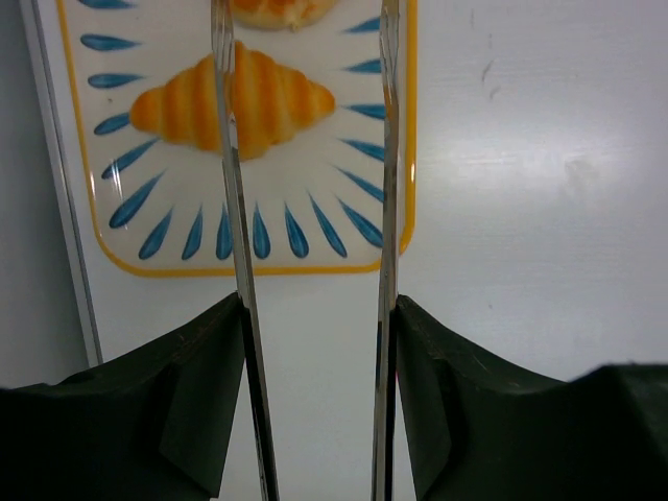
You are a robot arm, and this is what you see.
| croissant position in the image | x=277, y=99 |
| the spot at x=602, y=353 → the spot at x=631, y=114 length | 206 millimetres |
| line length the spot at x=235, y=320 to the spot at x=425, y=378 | 64 millimetres |
